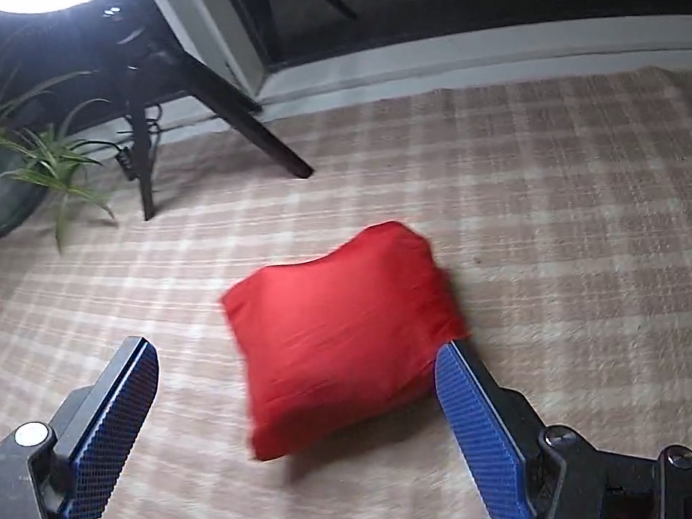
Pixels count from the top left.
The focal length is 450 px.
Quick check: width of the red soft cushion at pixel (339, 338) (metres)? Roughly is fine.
About 0.11 metres across.
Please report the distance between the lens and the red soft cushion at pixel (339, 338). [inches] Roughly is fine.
8 inches from the camera.
